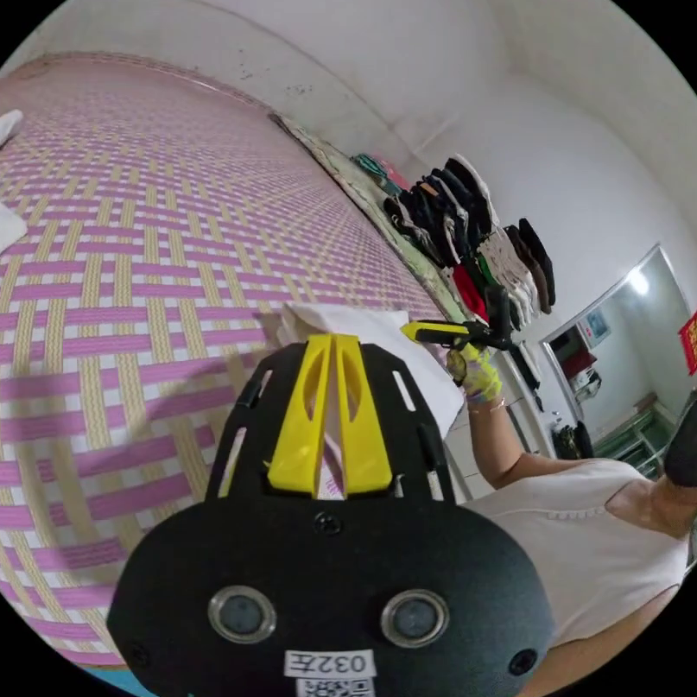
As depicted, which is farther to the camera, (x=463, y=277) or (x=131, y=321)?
(x=463, y=277)

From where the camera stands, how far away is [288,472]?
0.211 ft

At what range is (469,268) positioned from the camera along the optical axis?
878 millimetres

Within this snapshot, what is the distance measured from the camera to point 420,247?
99.0 cm

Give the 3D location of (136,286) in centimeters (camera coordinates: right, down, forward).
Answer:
(-17.2, -4.8, 14.5)

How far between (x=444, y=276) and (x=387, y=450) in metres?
1.00

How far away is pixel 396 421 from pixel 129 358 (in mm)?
169

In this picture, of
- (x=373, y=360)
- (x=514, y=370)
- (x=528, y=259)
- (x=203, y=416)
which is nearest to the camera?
(x=373, y=360)

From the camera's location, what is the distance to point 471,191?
85.0 cm

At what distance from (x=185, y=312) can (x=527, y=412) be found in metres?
2.00

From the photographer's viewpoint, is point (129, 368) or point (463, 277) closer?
point (129, 368)

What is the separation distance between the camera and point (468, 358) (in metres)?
0.39

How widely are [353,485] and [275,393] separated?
44 mm

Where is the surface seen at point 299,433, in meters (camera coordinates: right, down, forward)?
(-0.016, 0.027, 0.075)

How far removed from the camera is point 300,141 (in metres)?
1.08

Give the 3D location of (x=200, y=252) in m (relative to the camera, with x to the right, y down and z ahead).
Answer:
(-0.156, -0.100, 0.214)

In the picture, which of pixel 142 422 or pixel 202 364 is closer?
pixel 142 422

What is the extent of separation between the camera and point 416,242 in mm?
975

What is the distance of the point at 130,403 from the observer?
0.11 m

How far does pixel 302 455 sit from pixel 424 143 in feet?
9.21

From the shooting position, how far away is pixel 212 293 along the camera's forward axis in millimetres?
201

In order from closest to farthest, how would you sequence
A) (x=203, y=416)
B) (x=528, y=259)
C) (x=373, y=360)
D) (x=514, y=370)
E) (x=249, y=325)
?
1. (x=373, y=360)
2. (x=203, y=416)
3. (x=249, y=325)
4. (x=528, y=259)
5. (x=514, y=370)

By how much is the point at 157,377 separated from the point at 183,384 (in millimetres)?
19
